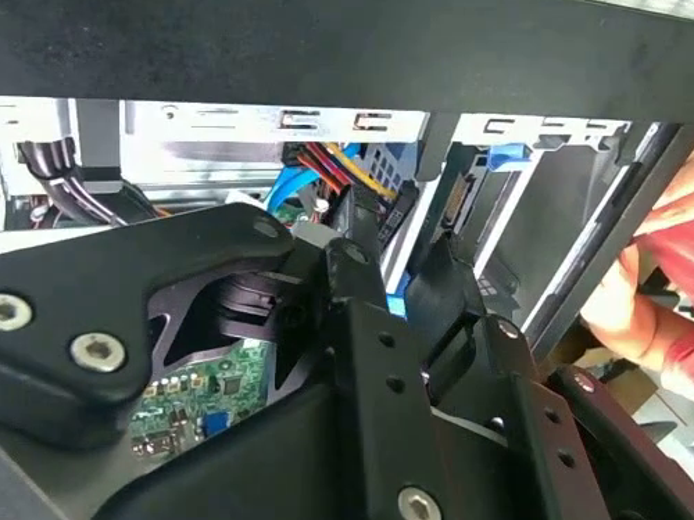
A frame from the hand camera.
What distance is the surface at 460,420 from the camera at? Reply in plain English.
As far as I can tell, the surface at 460,420 is 3.6 inches from the camera.

What distance is the surface at 376,516 from the camera at? Reply in plain English.
As far as I can tell, the surface at 376,516 is 2.4 inches from the camera.

What distance is the surface at 462,157 from the camera at? Reply in plain English.
As far as I can tell, the surface at 462,157 is 8.3 inches from the camera.

What distance is the surface at 315,434 from the camera at? Reply in plain English.
As far as I can tell, the surface at 315,434 is 3.1 inches from the camera.

